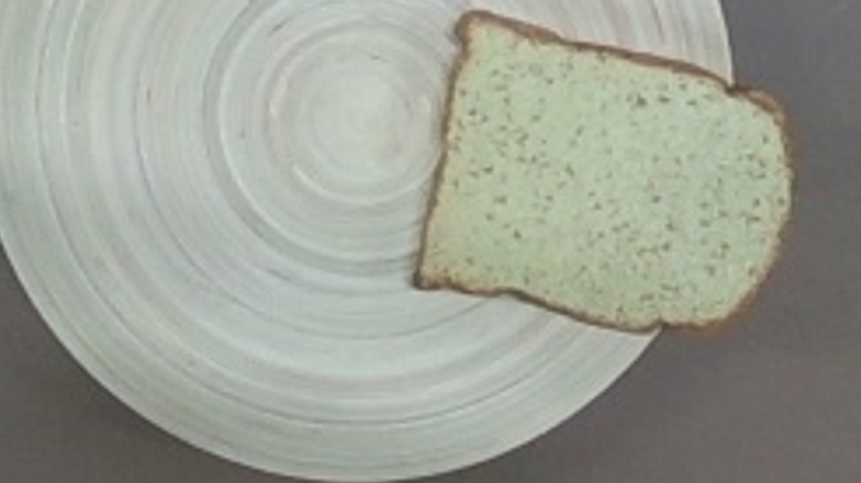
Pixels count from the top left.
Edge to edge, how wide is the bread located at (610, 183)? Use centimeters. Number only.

13.7

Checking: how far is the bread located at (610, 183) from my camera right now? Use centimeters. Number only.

53.9

